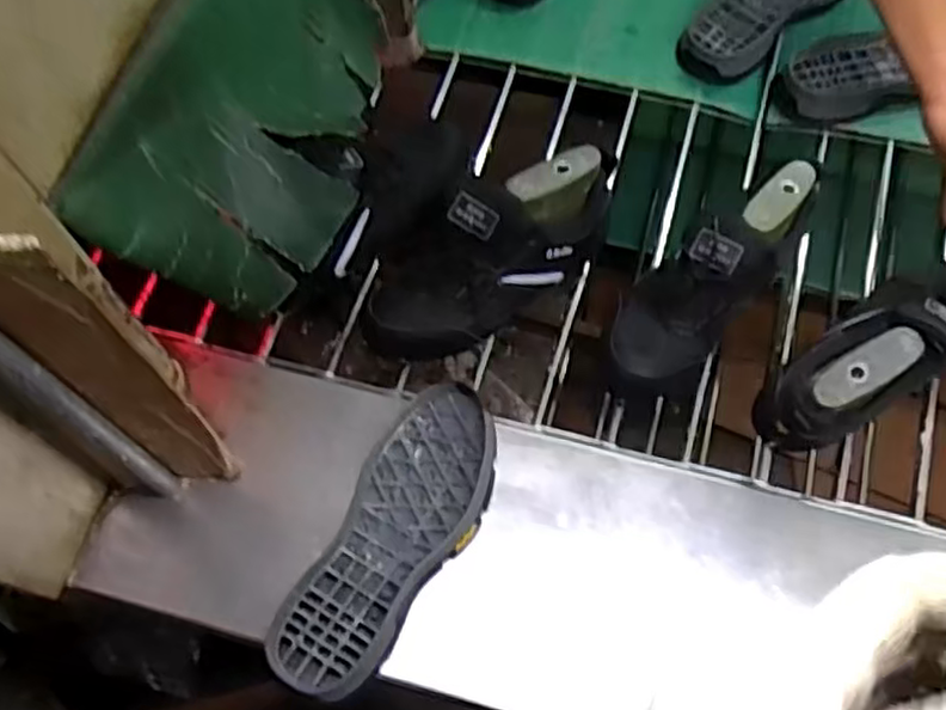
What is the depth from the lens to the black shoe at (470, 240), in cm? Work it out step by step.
Edge pixels: (363, 332), (611, 164)
True size across the view ~ 28.7 cm
Size in pixels = sqrt((611 - 363)**2 + (332 - 164)**2) = 300 px
Focal length ~ 810 px
Distance = focal length * true size / size in pixels = 810 * 28.7 / 300 = 77.5 cm
